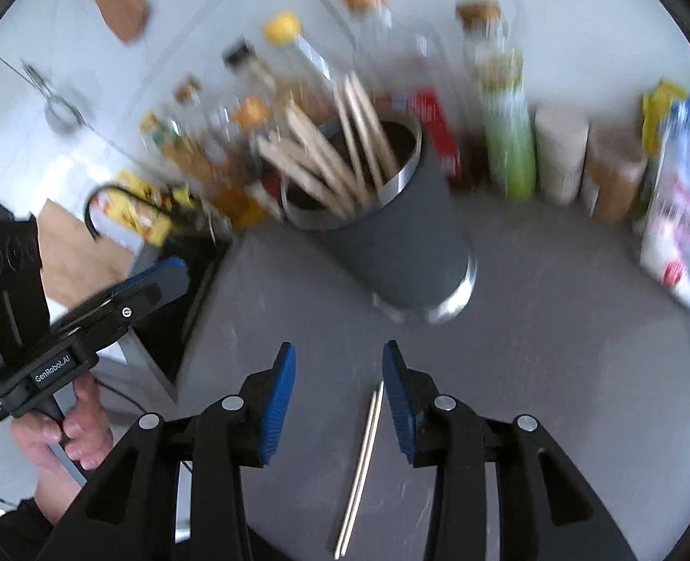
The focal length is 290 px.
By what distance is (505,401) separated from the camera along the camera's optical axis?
0.636 feet

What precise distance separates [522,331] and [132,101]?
27.73 inches

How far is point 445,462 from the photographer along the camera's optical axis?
0.054 metres

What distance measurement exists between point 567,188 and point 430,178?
18.3 centimetres

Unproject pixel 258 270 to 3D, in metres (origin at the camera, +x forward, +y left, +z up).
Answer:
(0.414, 0.130, 0.015)

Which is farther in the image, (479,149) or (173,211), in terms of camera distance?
(173,211)

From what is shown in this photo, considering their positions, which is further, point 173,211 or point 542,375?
point 173,211

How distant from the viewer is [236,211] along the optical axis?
452 millimetres

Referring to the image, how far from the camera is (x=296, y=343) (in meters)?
0.324

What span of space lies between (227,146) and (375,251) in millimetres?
258

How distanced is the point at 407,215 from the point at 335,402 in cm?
20.6

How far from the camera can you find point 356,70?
196 mm

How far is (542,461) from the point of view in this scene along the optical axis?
50 mm

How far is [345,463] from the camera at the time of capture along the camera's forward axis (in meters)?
0.237

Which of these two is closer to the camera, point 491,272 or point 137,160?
point 491,272

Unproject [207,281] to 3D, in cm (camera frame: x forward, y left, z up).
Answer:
(48.4, 25.5, -0.3)

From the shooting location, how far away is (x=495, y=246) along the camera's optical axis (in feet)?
0.821
